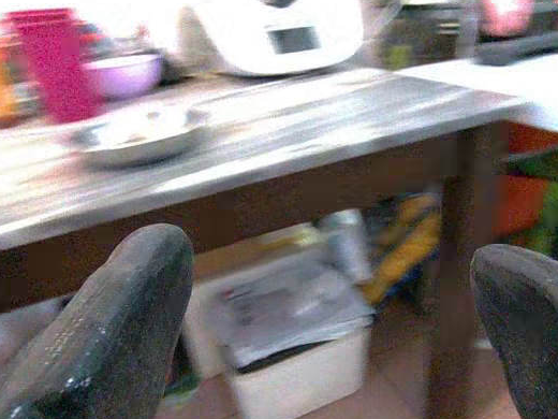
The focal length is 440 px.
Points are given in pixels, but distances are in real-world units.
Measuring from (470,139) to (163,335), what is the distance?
562 millimetres

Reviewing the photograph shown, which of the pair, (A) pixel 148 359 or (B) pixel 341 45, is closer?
(A) pixel 148 359

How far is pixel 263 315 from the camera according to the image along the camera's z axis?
0.910 meters

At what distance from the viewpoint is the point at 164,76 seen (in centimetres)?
91.9

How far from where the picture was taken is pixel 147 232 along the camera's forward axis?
9.3 cm

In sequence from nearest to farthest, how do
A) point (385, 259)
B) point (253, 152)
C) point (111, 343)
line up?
point (111, 343) < point (253, 152) < point (385, 259)

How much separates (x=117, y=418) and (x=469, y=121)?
0.528 metres

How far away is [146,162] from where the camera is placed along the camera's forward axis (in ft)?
1.539

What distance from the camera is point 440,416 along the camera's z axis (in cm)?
85.1

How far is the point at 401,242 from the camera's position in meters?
0.964

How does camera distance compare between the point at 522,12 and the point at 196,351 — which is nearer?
the point at 522,12

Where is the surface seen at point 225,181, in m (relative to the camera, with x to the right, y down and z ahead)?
(-0.050, -0.027, 0.424)

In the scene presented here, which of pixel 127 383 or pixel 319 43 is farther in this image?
pixel 319 43

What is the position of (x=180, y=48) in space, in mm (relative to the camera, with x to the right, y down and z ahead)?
(-214, -352, 984)

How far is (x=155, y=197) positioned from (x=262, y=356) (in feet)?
1.740

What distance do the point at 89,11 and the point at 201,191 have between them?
0.707 meters

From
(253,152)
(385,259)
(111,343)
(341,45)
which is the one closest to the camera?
(111,343)

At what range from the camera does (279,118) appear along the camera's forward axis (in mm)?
582

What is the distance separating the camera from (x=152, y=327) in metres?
0.078

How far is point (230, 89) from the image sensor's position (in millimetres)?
807

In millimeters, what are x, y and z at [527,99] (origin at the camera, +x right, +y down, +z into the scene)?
(315, -140, 537)

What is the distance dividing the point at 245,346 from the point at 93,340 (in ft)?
2.699
